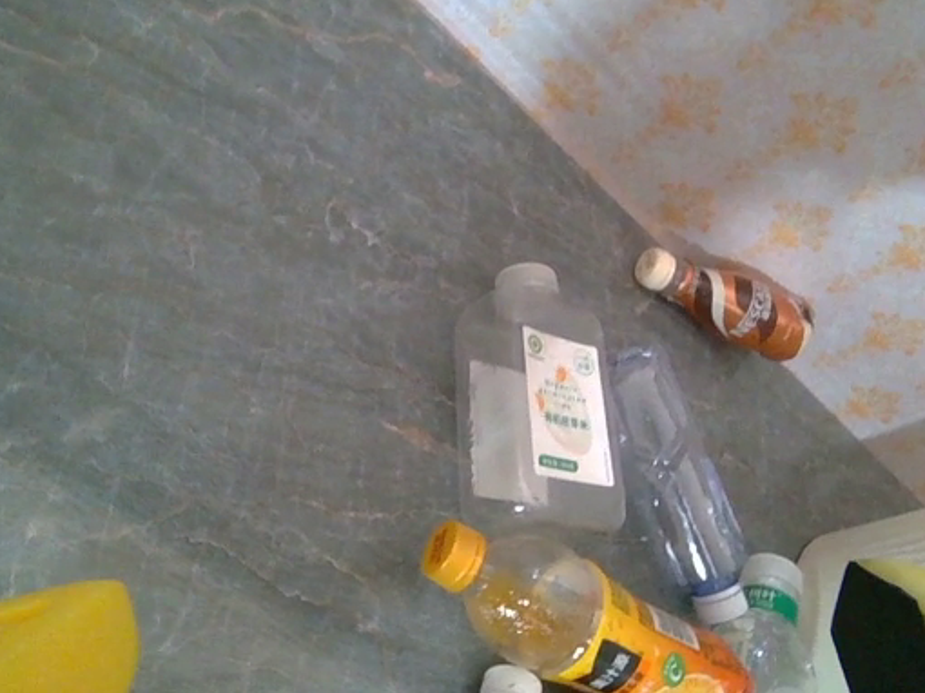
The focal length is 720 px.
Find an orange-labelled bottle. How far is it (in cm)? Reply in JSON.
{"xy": [601, 624], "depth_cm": 34.5}
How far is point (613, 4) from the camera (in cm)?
51.3
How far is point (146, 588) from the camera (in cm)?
28.8
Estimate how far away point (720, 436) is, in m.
0.578
